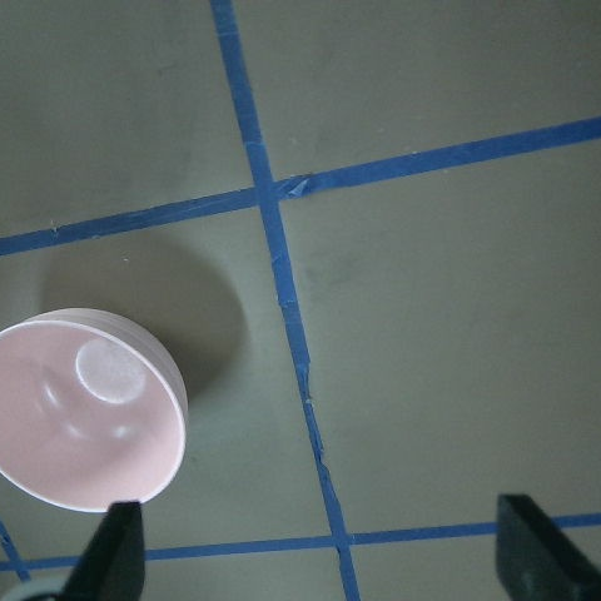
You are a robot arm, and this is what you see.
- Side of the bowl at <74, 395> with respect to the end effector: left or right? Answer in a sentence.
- With the gripper as reference, the bowl at <74, 395> sits to the left.
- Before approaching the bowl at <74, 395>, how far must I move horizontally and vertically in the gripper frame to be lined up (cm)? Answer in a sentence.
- The in-plane displacement from the gripper axis to the bowl at <74, 395> amounts to 13.7 centimeters to the left and 2.1 centimeters down.
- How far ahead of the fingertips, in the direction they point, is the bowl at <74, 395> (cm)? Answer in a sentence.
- Measured along the approach axis, the fingertips are short of the bowl at <74, 395> by 19.8 centimeters.
